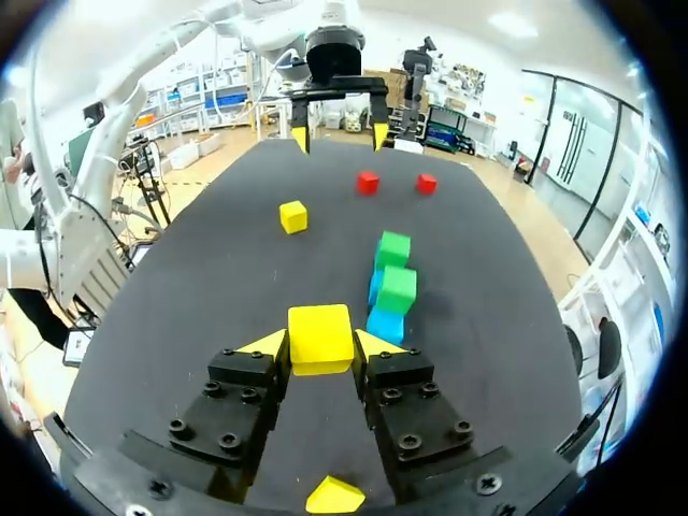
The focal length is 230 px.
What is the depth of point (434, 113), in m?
3.342
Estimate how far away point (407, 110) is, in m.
2.054
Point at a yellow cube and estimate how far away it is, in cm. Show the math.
Pixel: (292, 212)
Opposite edges: (289, 202), (298, 231)
Apparent size = √((298 - 289)² + (231 - 202)²) = 30 px
Real size ≈ 4.3 cm
Depth = focal length × real size / apparent size = 230 × 4.3 / 30 = 33.0 cm
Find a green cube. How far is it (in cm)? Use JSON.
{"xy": [395, 296], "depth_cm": 18.2}
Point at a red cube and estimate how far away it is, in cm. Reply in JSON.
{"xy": [369, 182], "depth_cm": 39.1}
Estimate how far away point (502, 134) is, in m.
3.224
